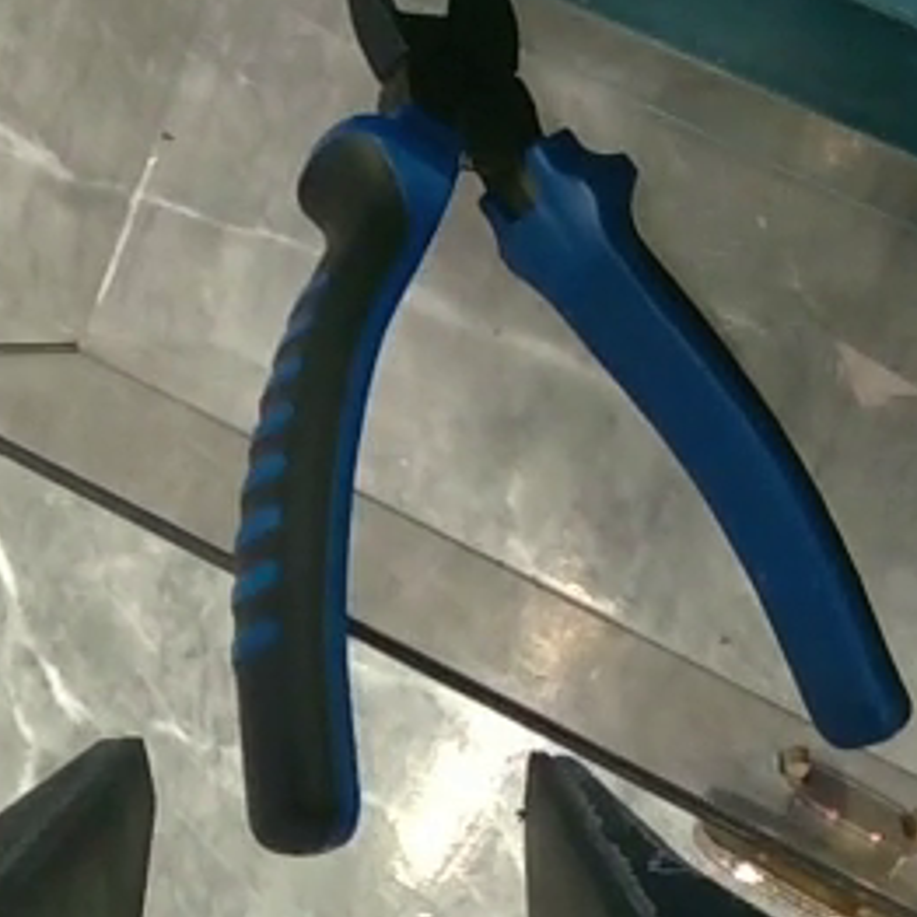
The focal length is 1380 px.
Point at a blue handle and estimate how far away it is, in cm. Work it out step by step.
Location: (579, 250)
Edges: (533, 149), (871, 742)
Size in pixels = sqrt((871 - 533)^2 + (742 - 149)^2) = 683 px
Real size: about 11.0 cm
Distance = focal length * real size / size in pixels = 1380 * 11.0 / 683 = 22.2 cm
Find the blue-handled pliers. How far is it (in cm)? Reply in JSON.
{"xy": [383, 169], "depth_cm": 19.6}
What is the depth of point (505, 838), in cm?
35.1
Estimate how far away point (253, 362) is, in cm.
34.7
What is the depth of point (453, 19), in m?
0.222
